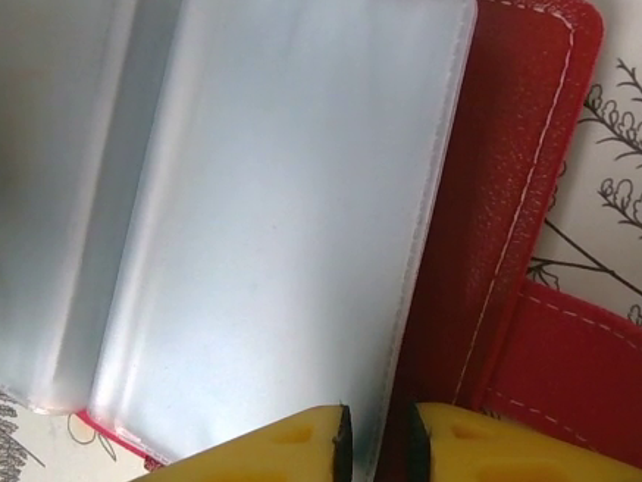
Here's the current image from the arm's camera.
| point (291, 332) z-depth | 95 mm. |
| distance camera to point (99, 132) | 108 mm. |
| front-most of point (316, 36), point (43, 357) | Point (316, 36). |
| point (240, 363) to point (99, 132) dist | 49 mm. |
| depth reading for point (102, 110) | 107 mm. |
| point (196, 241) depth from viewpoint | 105 mm. |
